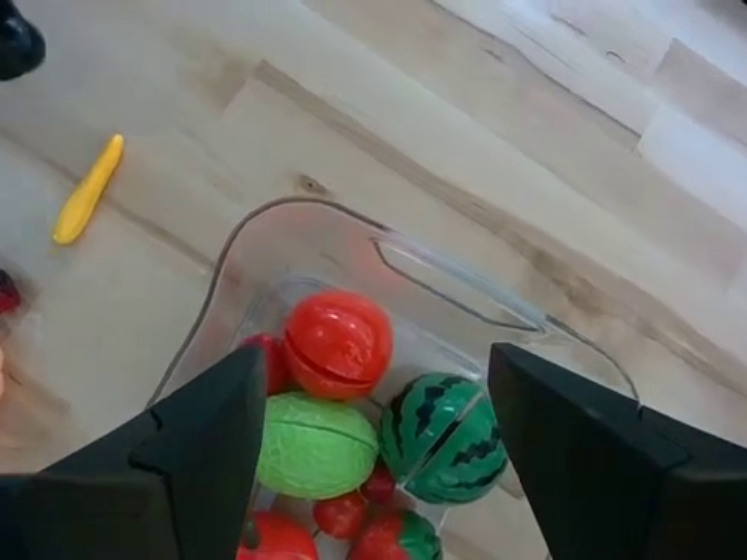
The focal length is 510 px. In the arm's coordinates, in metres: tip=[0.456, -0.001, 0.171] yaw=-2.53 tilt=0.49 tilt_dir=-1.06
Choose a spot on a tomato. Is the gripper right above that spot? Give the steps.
Tomato: pixel (336, 333)
Where the gripper would land: (353, 351)
Offset right in the image: about -0.008 m
Offset up in the image: about 0.008 m
Image right, in the arm's axes = (cos(yaw), sin(yaw)) = (cos(-2.53), sin(-2.53)) = (-0.819, -0.574)
Image up, in the arm's axes = (-sin(yaw), cos(yaw)) = (0.574, -0.819)
Move = offset right * image right + offset up * image up = -0.008 * (-0.819, -0.574) + 0.008 * (0.574, -0.819) = (0.011, -0.002) m
Target = tip + move = (0.456, -0.001) + (0.011, -0.002) = (0.467, -0.003) m
Distance to move = sqrt(0.011^2 + (-0.002)^2) = 0.011 m
Lined up (within 0.02 m)? 0.011 < 0.02, so yes
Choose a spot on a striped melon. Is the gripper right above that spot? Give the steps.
Striped melon: pixel (441, 437)
Where the gripper would land: (353, 351)
Offset right in the image: about 0.038 m
Offset up in the image: about -0.039 m
Image right, in the arm's axes = (cos(yaw), sin(yaw)) = (cos(-2.53), sin(-2.53)) = (-0.819, -0.574)
Image up, in the arm's axes = (-sin(yaw), cos(yaw)) = (0.574, -0.819)
Move = offset right * image right + offset up * image up = 0.038 * (-0.819, -0.574) + (-0.039) * (0.574, -0.819) = (-0.054, 0.010) m
Target = tip + move = (0.456, -0.001) + (-0.054, 0.010) = (0.402, 0.009) m
Distance to move = sqrt((-0.054)^2 + 0.010^2) = 0.055 m
Lined up (within 0.02 m)? 0.055 >= 0.02, so no
